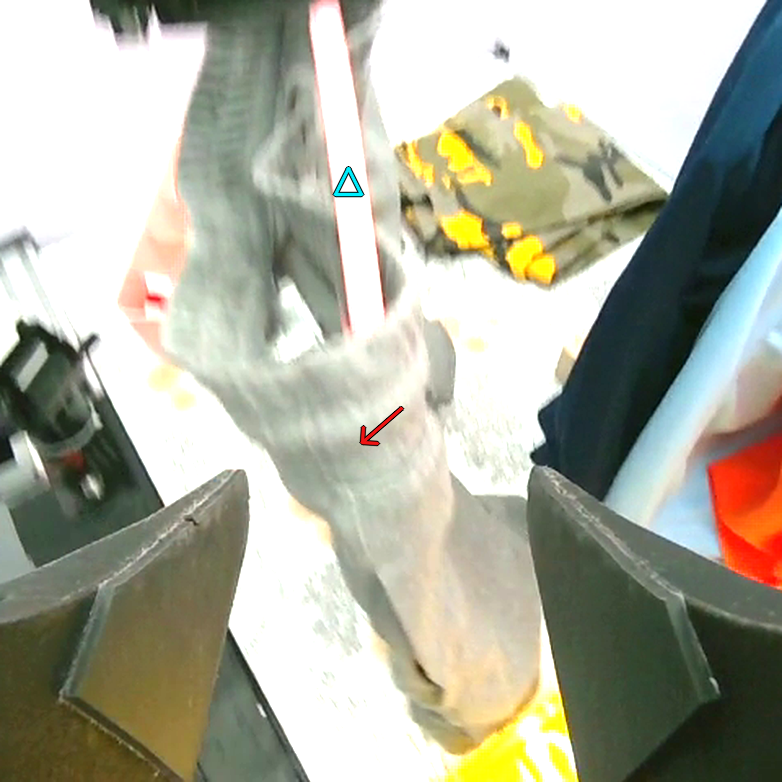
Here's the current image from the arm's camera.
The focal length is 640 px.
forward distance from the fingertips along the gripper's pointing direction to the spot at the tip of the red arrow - 0.03 meters
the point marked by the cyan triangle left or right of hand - Left
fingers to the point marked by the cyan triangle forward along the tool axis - 0.10 meters
